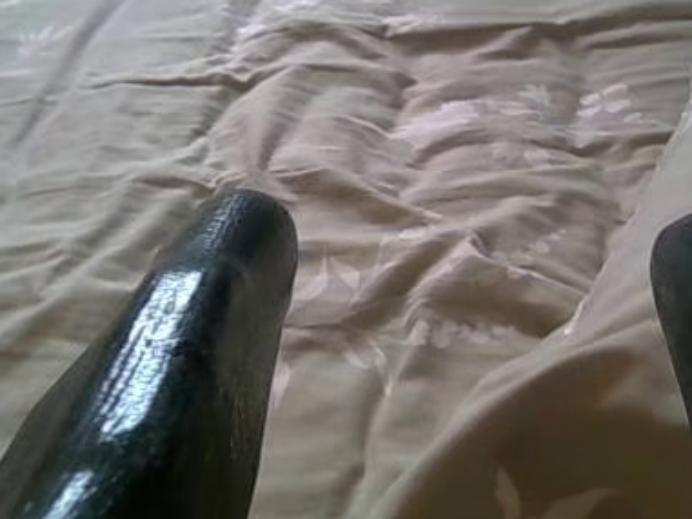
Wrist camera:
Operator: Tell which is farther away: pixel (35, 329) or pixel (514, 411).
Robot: Pixel (35, 329).
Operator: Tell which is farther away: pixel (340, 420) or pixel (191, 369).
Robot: Pixel (340, 420).
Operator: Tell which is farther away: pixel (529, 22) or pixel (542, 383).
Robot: Pixel (529, 22).
